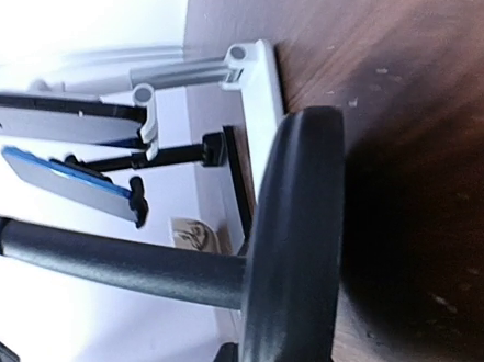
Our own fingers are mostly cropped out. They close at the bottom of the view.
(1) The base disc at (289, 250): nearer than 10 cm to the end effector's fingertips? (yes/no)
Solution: yes
